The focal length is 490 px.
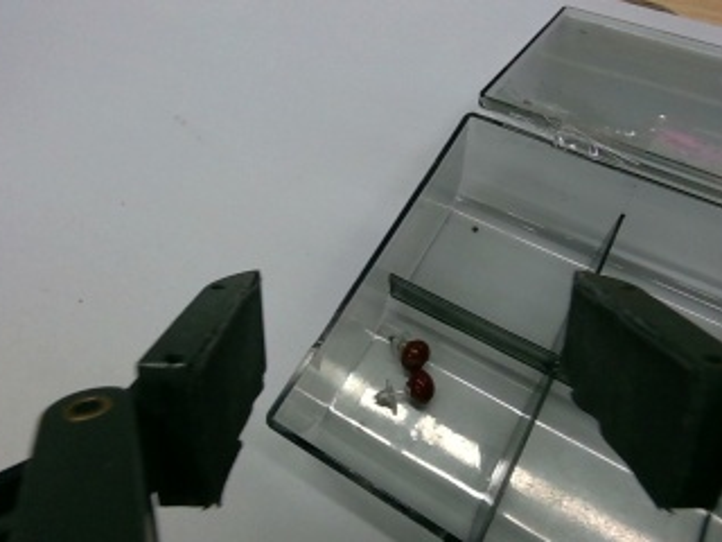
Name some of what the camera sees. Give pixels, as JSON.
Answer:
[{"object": "clear plastic organizer box", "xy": [673, 242]}]

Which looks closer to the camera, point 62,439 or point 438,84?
point 62,439

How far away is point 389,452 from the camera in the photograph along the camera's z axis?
161 mm

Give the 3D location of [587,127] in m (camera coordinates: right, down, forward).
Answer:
(0.075, -0.047, 0.160)

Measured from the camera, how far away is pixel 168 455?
0.07m

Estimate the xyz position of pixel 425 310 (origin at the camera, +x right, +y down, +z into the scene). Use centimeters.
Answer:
(2.3, 1.4, 17.3)

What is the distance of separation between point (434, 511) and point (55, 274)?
17.9 centimetres

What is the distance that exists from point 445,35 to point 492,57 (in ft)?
0.10

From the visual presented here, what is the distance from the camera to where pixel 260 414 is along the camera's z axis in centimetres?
17.3

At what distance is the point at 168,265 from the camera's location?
0.676 ft

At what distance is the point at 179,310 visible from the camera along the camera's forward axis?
0.20 metres

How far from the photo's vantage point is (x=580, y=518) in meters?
0.15

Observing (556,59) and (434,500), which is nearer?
(434,500)

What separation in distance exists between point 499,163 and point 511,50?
10.3cm

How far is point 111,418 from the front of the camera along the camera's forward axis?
0.07 meters

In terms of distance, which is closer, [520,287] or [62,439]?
[62,439]

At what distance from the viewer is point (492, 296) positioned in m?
0.18

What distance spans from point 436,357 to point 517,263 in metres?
0.05
